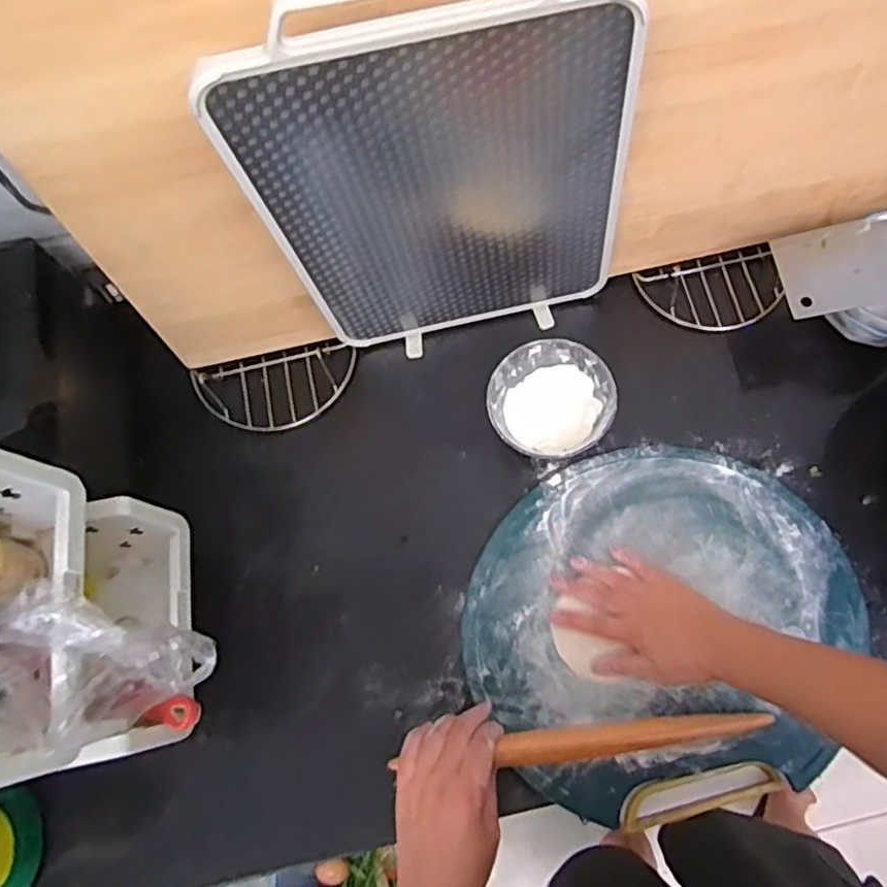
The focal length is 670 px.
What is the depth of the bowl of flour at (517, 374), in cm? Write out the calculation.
Endpoints: (485, 398), (618, 398)
Real size ~ 13.3 cm
Apparent size = 618 - 485 = 133 px
Distance from the camera = focal length * real size / apparent size = 670 * 13.3 / 133 = 67.0 cm
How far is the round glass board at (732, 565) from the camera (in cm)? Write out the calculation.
Endpoints: (462, 637), (870, 637)
Real size ~ 37.6 cm
Apparent size = 870 - 462 = 408 px
Distance from the camera = focal length * real size / apparent size = 670 * 37.6 / 408 = 61.7 cm
